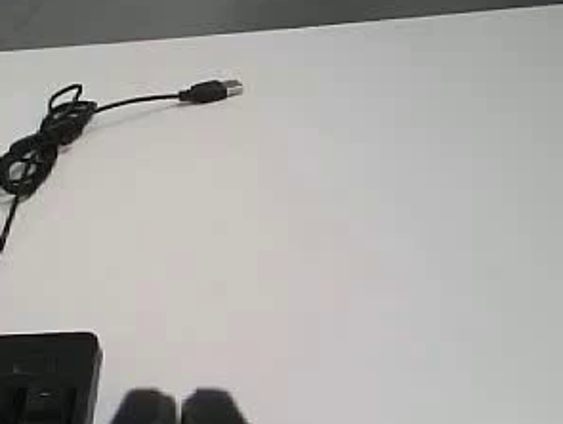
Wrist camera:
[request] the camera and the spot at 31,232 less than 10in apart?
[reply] No.
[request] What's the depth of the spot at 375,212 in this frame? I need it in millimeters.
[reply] 472mm or so.
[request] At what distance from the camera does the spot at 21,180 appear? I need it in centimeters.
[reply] 50.1cm.
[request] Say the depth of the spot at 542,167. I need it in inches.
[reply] I'd say 19.8in.
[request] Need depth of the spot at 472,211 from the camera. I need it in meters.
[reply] It's about 0.471m away.
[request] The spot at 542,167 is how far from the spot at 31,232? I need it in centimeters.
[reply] Just about 26.3cm.
